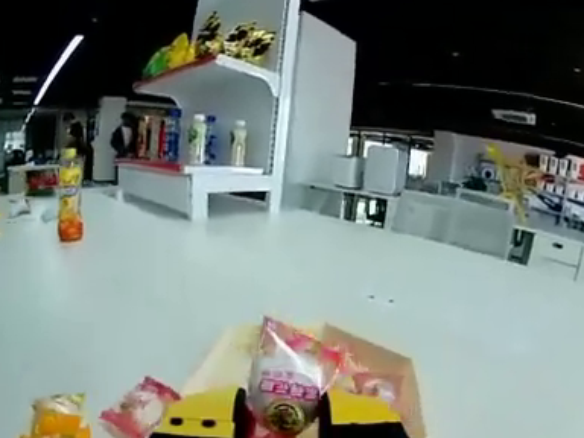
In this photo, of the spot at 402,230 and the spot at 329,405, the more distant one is the spot at 402,230.
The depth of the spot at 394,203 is 238 cm.
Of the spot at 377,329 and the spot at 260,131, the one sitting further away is the spot at 260,131.
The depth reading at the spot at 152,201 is 114 cm.
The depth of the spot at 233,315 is 41 cm.
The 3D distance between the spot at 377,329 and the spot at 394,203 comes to 210 cm.
